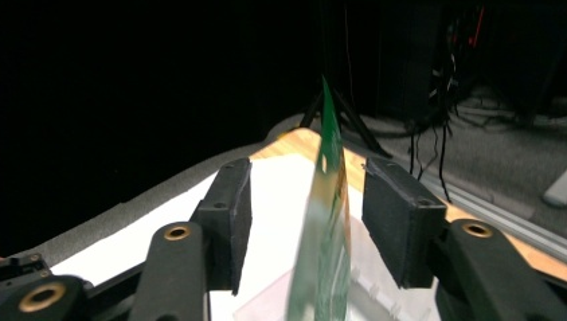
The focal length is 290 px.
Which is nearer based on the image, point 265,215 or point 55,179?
point 265,215

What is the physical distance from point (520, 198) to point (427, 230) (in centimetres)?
142.0

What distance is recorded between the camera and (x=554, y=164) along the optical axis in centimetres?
127.2

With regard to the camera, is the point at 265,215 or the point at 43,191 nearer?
the point at 265,215

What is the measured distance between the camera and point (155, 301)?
0.050 meters

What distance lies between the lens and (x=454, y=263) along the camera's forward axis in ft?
0.207

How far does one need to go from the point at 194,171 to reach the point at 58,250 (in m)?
0.604

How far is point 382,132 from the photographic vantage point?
1629 millimetres

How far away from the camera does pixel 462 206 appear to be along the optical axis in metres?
1.148

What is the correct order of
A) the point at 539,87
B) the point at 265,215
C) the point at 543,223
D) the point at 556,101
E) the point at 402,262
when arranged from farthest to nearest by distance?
the point at 556,101 → the point at 539,87 → the point at 543,223 → the point at 265,215 → the point at 402,262

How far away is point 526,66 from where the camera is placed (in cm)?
134.1

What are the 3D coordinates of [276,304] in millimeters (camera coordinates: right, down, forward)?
(-7, 131, 266)

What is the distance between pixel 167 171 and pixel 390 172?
4.507 feet

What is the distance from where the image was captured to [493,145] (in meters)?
1.419

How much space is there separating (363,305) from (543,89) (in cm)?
146.8

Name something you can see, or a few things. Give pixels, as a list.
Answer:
- packet (328, 220)

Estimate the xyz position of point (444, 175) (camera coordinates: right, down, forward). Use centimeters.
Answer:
(72.7, 6.7, 132.0)

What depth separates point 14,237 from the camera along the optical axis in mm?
1069
